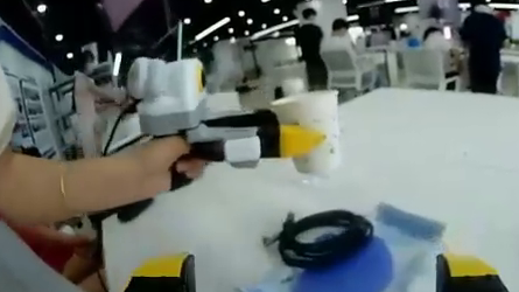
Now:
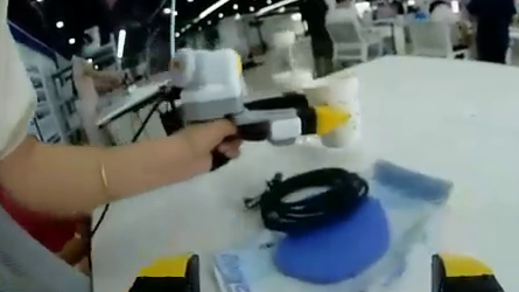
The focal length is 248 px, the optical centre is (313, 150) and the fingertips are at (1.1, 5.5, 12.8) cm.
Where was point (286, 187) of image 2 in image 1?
[299, 227]
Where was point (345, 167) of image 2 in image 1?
[350, 209]
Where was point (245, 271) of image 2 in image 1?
out of view
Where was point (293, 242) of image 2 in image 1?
[310, 276]
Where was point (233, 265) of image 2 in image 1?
out of view
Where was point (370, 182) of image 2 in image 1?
[374, 223]
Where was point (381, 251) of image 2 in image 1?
[386, 283]
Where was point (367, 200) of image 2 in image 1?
[373, 239]
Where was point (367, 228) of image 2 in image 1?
[374, 263]
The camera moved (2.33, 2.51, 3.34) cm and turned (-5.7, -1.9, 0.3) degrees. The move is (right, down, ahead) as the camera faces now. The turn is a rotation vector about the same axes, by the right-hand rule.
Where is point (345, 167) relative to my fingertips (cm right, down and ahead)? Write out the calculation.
In image 1: (350, 209)
Lens distortion: too large to triangulate
Depth by eye ≈ 31.4 cm
Right of the camera = (x - centre x) × depth / focal length = (345 - 313) × 31.4 / 248 = 4.1 cm
Down from the camera = (y - centre y) × depth / focal length = (167 - 150) × 31.4 / 248 = 2.2 cm
Offset = (right, down, depth) - fingertips = (4.1, 2.2, 31.4) - (1.1, 5.5, 12.8) = (3.0, -3.3, 18.6) cm
Between the fingers? no
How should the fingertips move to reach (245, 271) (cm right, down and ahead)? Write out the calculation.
In image 1: out of view, so can't triangulate
Depth by eye ≈ 18.4 cm
Right of the camera ≈ -5.7 cm
Down from the camera ≈ 10.1 cm
Offset = (right, down, depth) - fingertips = (-5.7, 10.1, 18.4) - (1.1, 5.5, 12.8) = (-6.8, 4.6, 5.6) cm
Between the fingers? no
